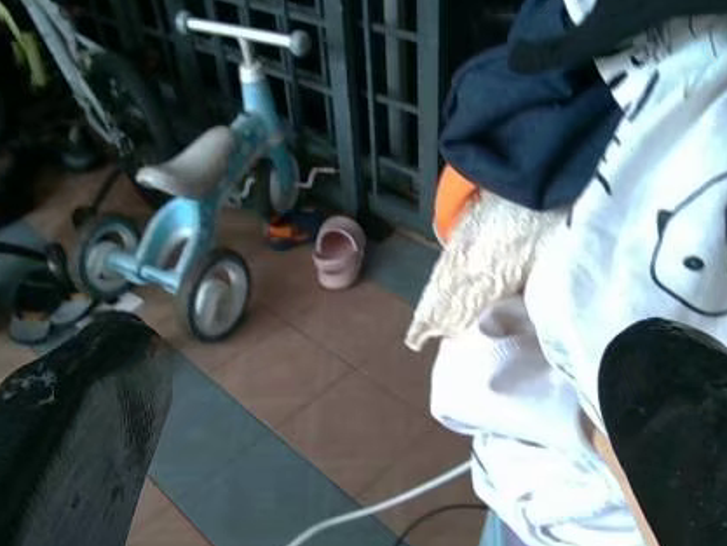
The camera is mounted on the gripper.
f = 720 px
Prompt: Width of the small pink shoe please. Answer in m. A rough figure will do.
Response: 0.10 m

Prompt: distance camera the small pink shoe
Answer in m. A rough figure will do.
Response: 1.41 m

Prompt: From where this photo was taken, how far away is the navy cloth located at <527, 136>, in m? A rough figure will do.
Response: 0.30 m

